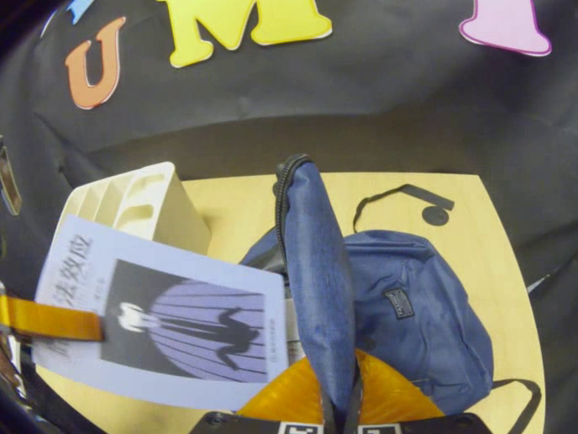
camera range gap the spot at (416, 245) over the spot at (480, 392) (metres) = 0.180
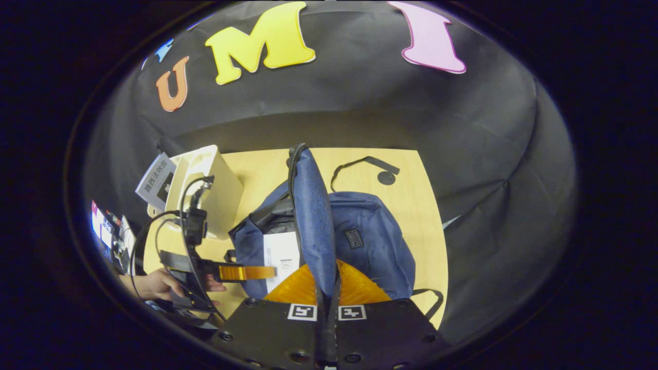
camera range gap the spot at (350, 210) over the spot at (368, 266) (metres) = 0.082
